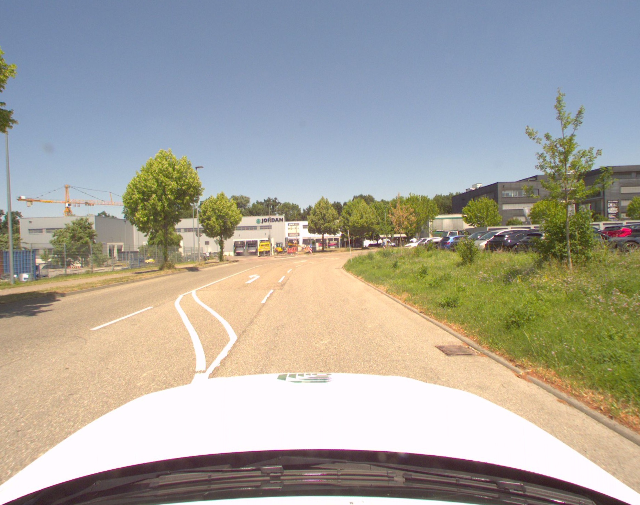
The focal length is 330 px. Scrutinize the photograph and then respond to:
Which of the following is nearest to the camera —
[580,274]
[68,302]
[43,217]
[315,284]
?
[580,274]

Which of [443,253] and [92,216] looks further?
[92,216]

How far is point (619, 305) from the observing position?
6.11 m

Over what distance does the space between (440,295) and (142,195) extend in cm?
1758

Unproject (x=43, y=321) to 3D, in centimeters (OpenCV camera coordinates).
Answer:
(-601, 148, 688)

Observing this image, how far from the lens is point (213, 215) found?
34687 millimetres

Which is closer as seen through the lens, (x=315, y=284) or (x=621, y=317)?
(x=621, y=317)

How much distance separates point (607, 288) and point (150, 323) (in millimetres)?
9407

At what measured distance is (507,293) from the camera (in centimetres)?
815

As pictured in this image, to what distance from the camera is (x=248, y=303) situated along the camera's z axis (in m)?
9.32

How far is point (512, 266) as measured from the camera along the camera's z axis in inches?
406

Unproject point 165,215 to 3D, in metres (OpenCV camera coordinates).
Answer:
(-9.95, -2.33, 20.64)

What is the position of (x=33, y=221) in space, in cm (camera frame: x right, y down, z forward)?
(-6876, -737, 7533)

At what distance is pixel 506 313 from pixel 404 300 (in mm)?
3656

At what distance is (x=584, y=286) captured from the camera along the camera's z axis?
7345 millimetres

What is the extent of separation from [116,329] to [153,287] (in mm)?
7616

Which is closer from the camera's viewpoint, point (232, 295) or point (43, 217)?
point (232, 295)

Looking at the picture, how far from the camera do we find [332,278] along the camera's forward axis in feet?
54.0

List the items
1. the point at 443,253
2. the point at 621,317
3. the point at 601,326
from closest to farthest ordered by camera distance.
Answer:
the point at 601,326 → the point at 621,317 → the point at 443,253

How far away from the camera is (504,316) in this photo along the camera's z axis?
5.57m

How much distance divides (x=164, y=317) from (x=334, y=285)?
24.3ft

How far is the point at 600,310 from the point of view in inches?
241

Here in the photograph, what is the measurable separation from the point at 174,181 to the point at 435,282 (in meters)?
16.2
